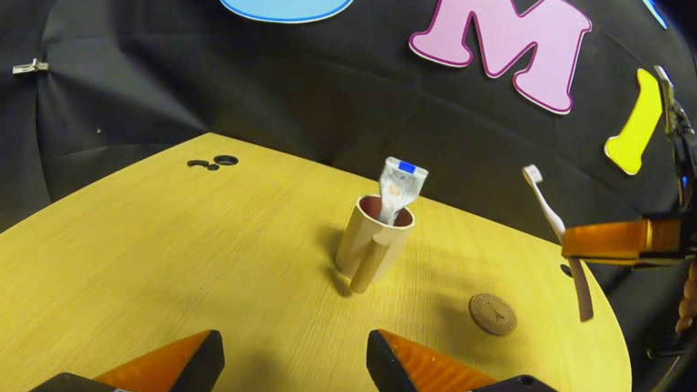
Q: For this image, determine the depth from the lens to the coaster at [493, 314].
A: 36.0 cm
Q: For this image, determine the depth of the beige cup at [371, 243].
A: 29.5 cm
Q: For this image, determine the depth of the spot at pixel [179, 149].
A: 55.5 cm
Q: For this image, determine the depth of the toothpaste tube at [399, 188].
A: 31.0 cm
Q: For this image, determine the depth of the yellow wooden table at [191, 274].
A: 28.8 cm
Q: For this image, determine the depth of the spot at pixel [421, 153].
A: 58.7 cm
